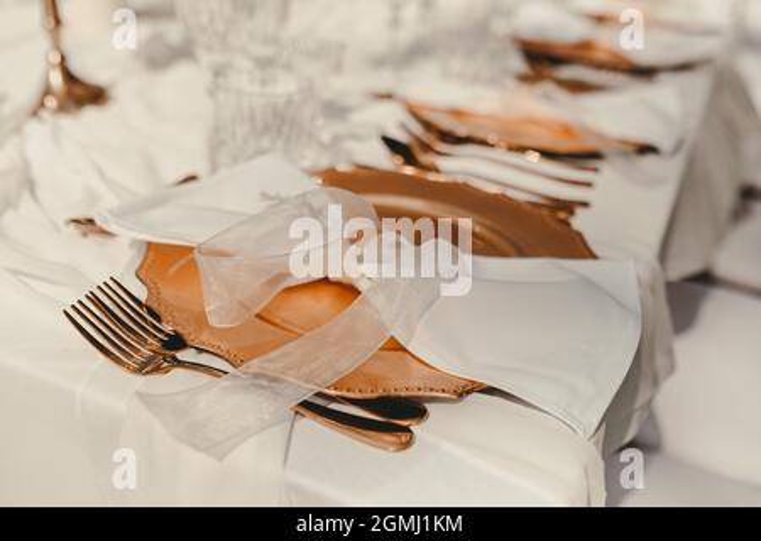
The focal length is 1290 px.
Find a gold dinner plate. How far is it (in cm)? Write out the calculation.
Position in the image: (333, 298)
Edges: (171, 325), (574, 230)
Apparent size = sqrt((574 - 171)^2 + (325 - 230)^2) = 414 px
True size ≈ 27.6 cm
Distance from the camera = focal length * true size / apparent size = 1290 * 27.6 / 414 = 86.0 cm
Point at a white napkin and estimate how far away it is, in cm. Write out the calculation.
Position in the image: (459, 323)
Edges: (104, 212), (631, 359)
Apparent size = sqrt((631 - 104)^2 + (359 - 212)^2) = 547 px
True size ≈ 36.6 cm
Distance from the camera = focal length * true size / apparent size = 1290 * 36.6 / 547 = 86.3 cm
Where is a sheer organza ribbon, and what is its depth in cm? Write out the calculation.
Position in the image: (303, 357)
Edges: (181, 438), (377, 218)
Apparent size = sqrt((377 - 181)^2 + (438 - 218)^2) = 295 px
True size ≈ 18.7 cm
Distance from the camera = focal length * true size / apparent size = 1290 * 18.7 / 295 = 81.8 cm
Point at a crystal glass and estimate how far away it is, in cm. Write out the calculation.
Position in the image: (261, 117)
Edges: (215, 114), (315, 120)
Apparent size = sqrt((315 - 215)^2 + (120 - 114)^2) = 100 px
True size ≈ 8.6 cm
Distance from the camera = focal length * true size / apparent size = 1290 * 8.6 / 100 = 110.9 cm
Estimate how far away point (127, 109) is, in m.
1.194
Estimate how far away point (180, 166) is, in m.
1.102
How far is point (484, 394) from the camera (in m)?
0.830
